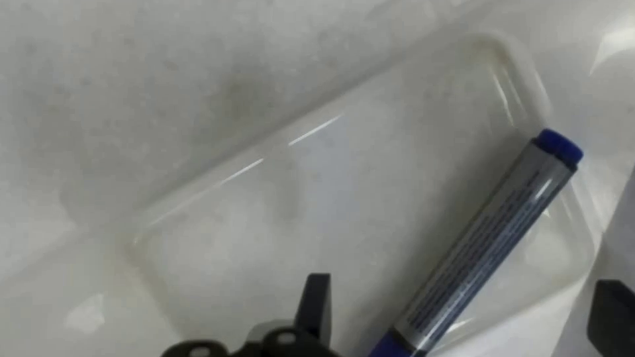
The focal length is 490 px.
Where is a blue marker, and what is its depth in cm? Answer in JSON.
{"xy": [533, 181], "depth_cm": 16.5}
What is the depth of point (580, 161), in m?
0.184
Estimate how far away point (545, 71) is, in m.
0.173
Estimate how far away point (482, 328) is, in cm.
20.1
